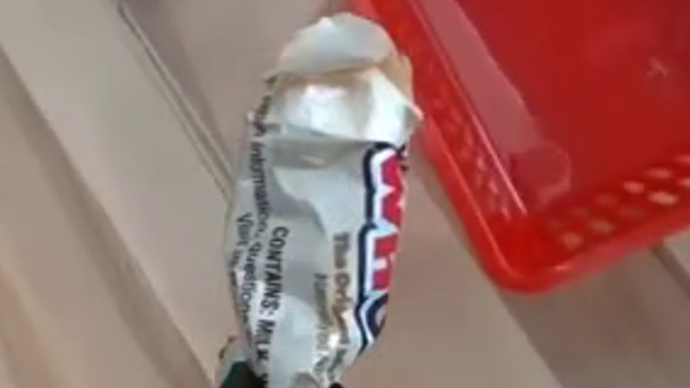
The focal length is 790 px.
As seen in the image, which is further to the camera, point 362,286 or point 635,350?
point 635,350

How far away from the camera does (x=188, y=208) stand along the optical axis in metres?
0.247

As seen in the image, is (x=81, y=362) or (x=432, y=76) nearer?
(x=432, y=76)

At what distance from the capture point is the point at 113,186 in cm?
25.1

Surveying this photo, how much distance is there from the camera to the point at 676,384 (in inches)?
8.86

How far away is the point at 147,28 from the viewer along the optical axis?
0.821ft

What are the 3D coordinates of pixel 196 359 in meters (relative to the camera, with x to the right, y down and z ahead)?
(-0.048, 0.053, 0.245)

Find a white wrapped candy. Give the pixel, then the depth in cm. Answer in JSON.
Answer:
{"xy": [318, 242], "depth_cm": 8.9}

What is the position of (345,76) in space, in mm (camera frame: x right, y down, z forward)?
(0, -13, 91)

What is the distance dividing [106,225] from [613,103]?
0.154m

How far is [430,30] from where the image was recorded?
23.5 centimetres

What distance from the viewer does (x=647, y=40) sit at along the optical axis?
0.227 meters

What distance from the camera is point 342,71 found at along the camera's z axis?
91 millimetres

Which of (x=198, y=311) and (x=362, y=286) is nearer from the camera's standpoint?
(x=362, y=286)

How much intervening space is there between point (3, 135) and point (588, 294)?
19.0 centimetres

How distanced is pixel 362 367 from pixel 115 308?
8.2 centimetres

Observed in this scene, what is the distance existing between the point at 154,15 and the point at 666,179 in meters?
0.153

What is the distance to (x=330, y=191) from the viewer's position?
89 mm
